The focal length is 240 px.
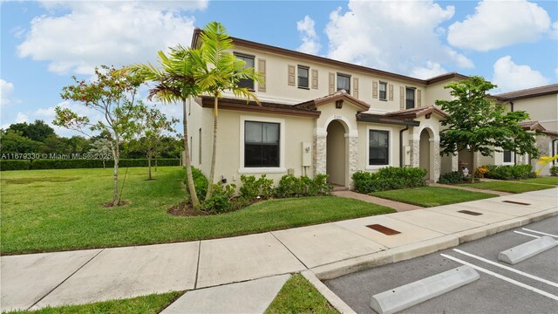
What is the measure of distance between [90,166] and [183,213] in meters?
29.5

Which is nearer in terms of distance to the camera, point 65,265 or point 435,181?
point 65,265

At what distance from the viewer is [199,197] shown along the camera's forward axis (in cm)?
809

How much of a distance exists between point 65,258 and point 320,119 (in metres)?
9.38

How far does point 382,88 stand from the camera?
54.2ft

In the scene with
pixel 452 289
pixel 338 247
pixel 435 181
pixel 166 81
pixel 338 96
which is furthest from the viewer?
pixel 435 181

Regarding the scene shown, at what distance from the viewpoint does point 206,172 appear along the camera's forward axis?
1027 centimetres

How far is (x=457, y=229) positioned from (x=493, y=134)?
34.0 feet

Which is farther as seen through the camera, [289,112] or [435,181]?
[435,181]

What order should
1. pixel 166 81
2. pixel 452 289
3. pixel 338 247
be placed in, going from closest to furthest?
1. pixel 452 289
2. pixel 338 247
3. pixel 166 81

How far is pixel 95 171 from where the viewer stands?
78.6ft

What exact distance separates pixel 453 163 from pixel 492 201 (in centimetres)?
723

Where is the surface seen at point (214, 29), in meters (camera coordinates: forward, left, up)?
(6.88, 1.87, 3.68)

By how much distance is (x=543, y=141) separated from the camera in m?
20.3

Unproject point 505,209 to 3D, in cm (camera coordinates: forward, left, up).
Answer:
(779, -739, -172)

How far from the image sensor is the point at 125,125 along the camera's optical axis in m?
8.14

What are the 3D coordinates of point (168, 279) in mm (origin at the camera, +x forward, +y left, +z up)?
(3512, 1624, -1804)

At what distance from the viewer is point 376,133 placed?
41.2 ft

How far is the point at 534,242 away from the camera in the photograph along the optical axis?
5004 millimetres

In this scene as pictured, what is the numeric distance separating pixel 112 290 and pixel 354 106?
1112cm

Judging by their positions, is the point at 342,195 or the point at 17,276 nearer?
the point at 17,276

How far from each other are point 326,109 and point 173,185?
30.4 feet

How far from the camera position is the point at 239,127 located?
30.7 feet
